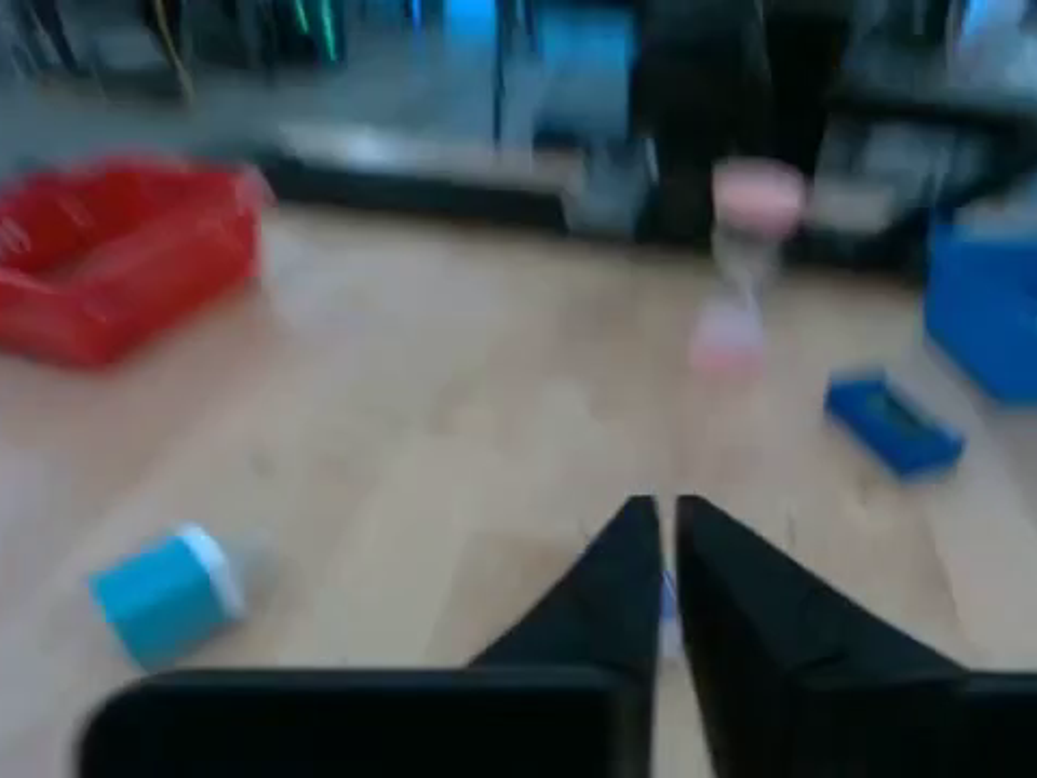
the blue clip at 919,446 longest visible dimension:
6.5 centimeters
